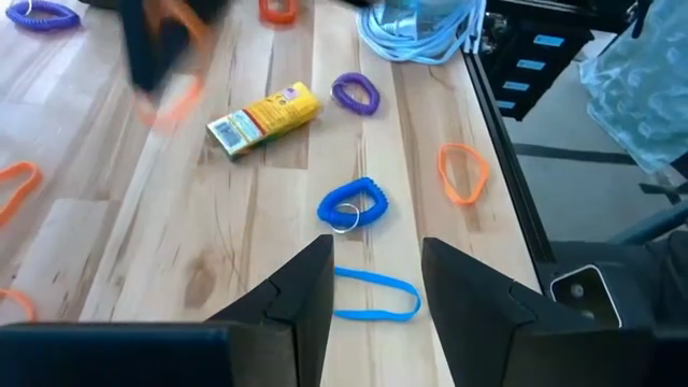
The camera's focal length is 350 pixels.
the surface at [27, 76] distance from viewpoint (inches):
11.8
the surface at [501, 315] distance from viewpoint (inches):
2.4
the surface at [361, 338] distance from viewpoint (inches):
8.9
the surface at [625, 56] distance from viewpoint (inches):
71.7
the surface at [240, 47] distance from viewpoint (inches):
14.5
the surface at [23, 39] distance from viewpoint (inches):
12.7
